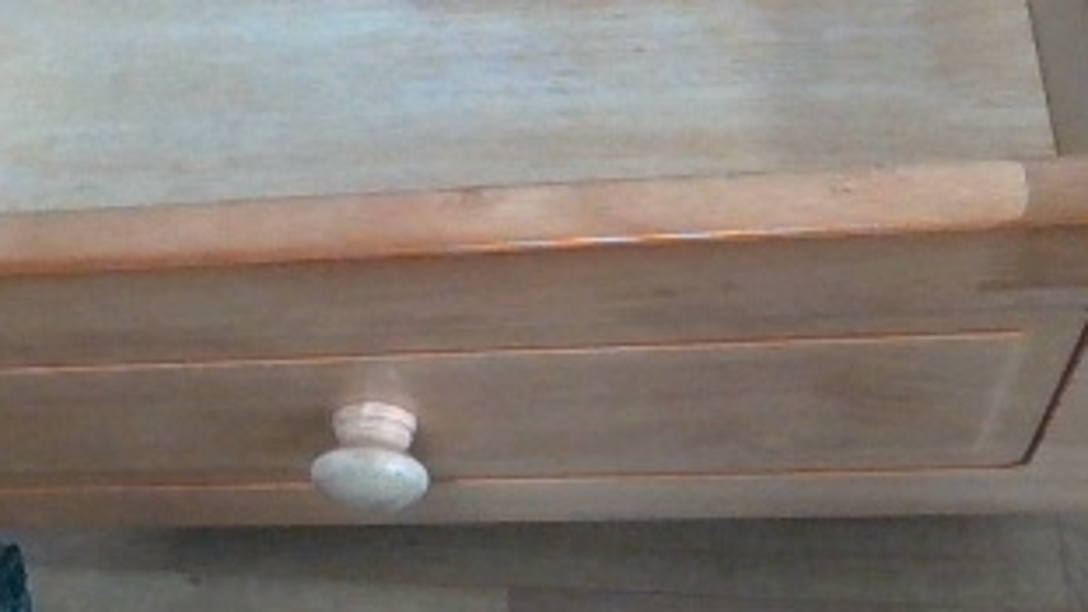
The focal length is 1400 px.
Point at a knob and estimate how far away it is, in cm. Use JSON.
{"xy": [369, 470], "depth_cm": 28.7}
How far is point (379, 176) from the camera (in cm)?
38.1
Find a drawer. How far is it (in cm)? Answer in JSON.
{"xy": [603, 40], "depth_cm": 39.1}
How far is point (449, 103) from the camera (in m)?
0.390
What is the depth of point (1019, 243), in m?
0.230
